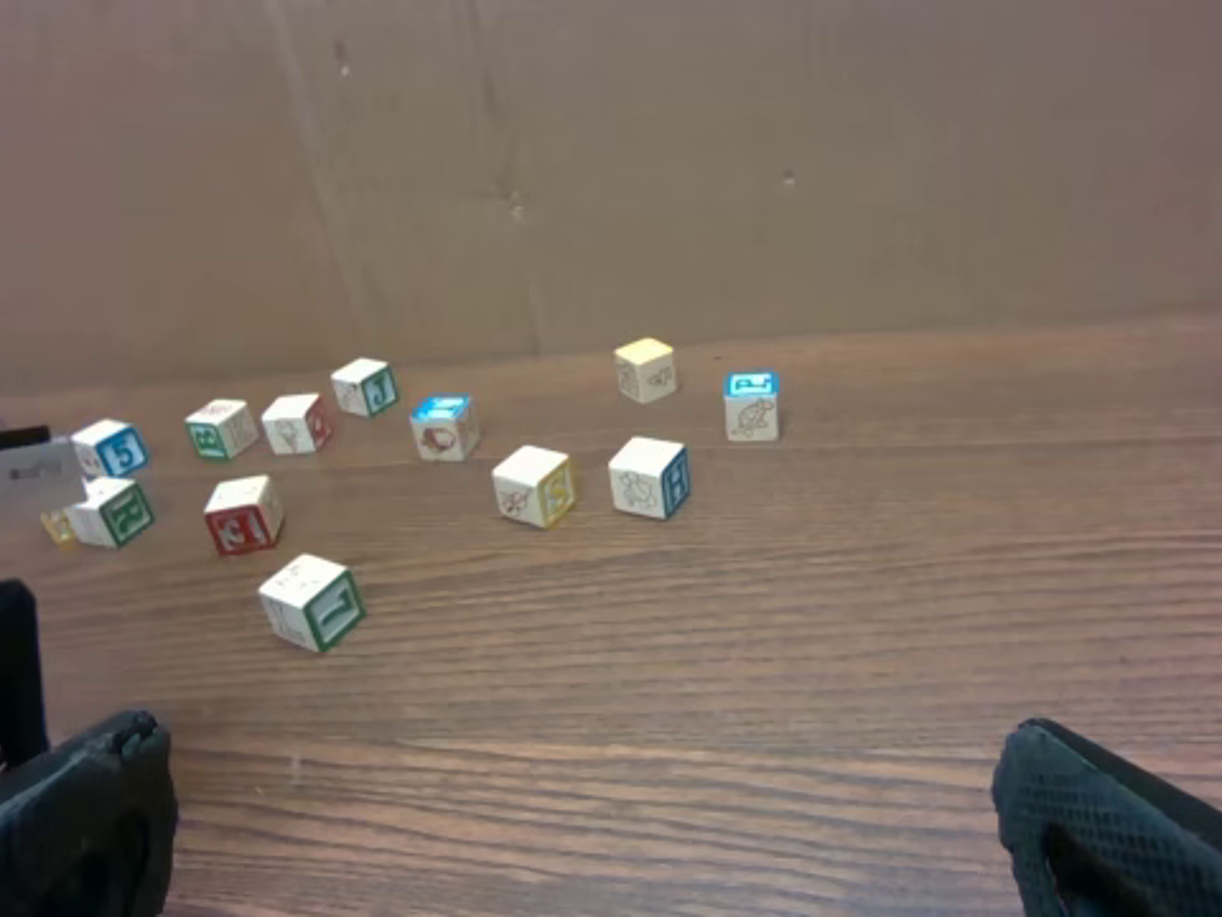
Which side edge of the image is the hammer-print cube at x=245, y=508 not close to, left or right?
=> right
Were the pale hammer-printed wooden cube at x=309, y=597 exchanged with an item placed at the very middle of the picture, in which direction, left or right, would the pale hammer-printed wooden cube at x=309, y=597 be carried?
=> right
